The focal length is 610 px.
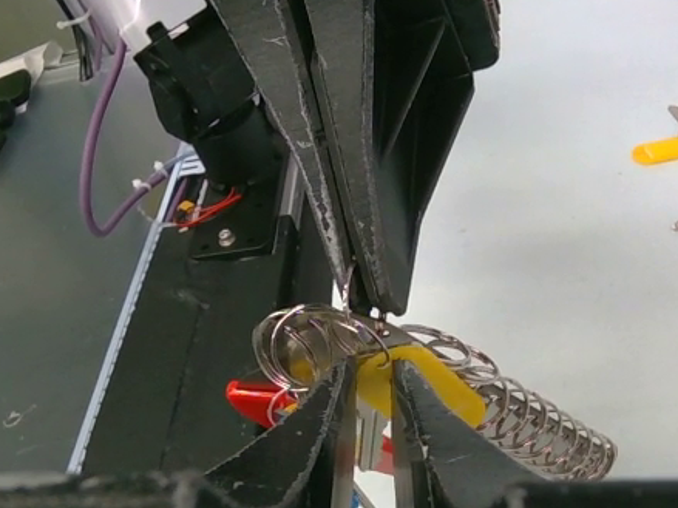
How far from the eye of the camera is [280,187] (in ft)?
1.703

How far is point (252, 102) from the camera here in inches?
19.40

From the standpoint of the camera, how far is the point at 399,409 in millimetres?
120

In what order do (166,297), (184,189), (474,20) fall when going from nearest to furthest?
(474,20) → (166,297) → (184,189)

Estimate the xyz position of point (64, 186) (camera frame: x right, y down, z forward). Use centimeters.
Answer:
(-27.8, -6.8, 63.5)

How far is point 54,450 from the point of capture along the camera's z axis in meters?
0.411

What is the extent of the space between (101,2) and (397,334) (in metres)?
0.378

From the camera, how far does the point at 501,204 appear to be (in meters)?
0.450

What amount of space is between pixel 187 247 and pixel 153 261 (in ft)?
0.101

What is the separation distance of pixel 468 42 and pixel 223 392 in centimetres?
29.2

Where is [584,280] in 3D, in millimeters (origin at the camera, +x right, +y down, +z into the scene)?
(160, 17, 385)

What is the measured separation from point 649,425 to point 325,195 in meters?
0.259

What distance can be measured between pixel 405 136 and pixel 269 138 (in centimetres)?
36.7

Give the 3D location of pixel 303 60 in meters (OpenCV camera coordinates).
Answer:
(-0.008, -0.044, 0.144)

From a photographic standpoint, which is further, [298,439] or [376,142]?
[376,142]

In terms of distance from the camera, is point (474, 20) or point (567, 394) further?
point (567, 394)

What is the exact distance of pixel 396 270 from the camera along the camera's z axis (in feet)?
0.497

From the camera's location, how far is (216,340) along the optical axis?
1.412ft

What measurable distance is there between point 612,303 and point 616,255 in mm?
40

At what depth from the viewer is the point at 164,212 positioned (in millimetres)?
555

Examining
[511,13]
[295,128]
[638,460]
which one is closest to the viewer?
[295,128]

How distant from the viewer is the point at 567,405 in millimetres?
330
